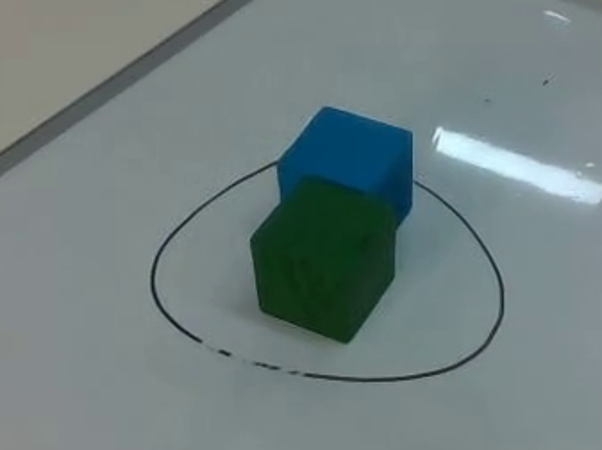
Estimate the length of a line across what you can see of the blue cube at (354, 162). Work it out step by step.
Physical span ≈ 6.2 cm
Edge pixels: (288, 149), (411, 174)
Span in the image = √((411 - 288)² + (174 - 149)²) = 126 px
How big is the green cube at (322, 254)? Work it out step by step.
Physical span ≈ 6.6 cm
Edge pixels: (297, 324), (347, 190)
Span in the image = √((347 - 297)² + (324 - 190)²) = 143 px
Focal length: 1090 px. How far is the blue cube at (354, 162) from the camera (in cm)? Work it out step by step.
Depth = focal length × physical span / span in the image = 1090 × 6.2 / 126 = 53.6 cm
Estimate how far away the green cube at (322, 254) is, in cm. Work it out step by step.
Depth = focal length × physical span / span in the image = 1090 × 6.6 / 143 = 50.3 cm
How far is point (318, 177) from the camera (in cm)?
50.6
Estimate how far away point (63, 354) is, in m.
0.515
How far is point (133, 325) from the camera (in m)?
0.525
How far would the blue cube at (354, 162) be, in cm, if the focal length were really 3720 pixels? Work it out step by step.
Depth = focal length × physical span / span in the image = 3720 × 6.2 / 126 = 183.0 cm
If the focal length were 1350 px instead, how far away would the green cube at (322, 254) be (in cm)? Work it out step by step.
Depth = focal length × physical span / span in the image = 1350 × 6.6 / 143 = 62.3 cm
